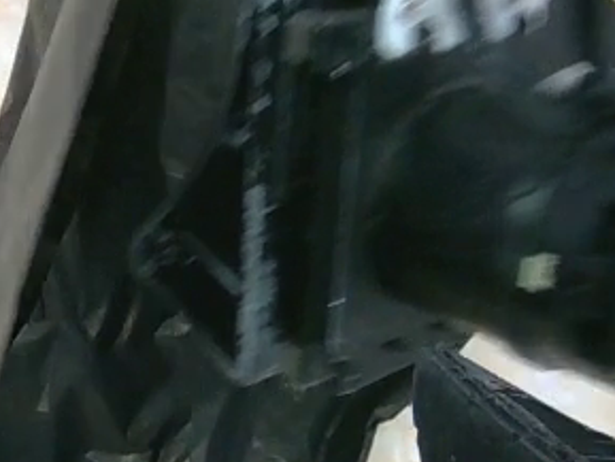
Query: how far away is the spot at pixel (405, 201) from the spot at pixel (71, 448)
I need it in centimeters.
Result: 17.2 cm
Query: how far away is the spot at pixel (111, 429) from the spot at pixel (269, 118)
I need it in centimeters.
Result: 15.9 cm
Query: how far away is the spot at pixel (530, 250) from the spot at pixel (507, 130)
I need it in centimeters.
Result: 2.7 cm
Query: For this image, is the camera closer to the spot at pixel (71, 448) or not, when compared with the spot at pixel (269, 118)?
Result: No
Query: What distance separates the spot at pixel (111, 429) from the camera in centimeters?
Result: 32.4 cm
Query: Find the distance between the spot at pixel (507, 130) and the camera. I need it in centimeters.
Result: 20.0 cm
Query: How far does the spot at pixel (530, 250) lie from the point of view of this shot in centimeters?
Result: 18.9 cm
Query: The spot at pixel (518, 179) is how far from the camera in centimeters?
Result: 19.3 cm
